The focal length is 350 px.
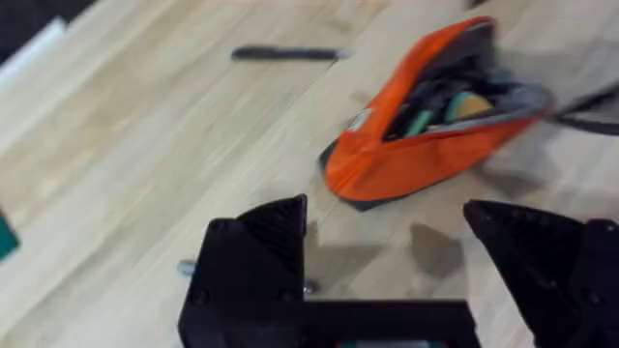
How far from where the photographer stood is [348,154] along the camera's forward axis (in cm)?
32.1

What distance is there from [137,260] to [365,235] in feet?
0.80

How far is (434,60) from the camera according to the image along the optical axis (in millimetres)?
350

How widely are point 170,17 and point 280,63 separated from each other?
0.17 metres

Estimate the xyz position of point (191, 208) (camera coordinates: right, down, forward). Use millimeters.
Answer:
(-127, 33, 389)

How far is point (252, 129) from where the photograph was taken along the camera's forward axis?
413 mm

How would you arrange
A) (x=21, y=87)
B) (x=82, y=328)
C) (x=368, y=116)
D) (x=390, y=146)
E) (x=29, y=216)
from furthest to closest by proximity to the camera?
(x=21, y=87) > (x=29, y=216) > (x=82, y=328) > (x=368, y=116) > (x=390, y=146)

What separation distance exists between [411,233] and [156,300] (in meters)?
0.27

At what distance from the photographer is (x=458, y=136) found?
313 millimetres

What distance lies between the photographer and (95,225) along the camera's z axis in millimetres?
391

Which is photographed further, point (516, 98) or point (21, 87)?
point (21, 87)

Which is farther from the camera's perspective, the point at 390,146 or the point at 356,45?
the point at 356,45

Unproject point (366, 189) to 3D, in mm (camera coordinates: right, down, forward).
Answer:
(56, 11, 334)

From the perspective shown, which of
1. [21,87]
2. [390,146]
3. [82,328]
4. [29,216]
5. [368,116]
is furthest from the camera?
[21,87]

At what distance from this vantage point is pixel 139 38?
0.46 metres

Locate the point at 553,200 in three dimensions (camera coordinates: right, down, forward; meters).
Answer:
(0.258, 0.024, 0.368)

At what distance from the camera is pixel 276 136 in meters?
0.41

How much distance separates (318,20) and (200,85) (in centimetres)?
17.1

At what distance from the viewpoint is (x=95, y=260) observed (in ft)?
1.24

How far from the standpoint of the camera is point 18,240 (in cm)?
39.1

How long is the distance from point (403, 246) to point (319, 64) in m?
0.24

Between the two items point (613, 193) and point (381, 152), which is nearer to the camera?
point (381, 152)

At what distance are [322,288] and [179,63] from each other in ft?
1.07
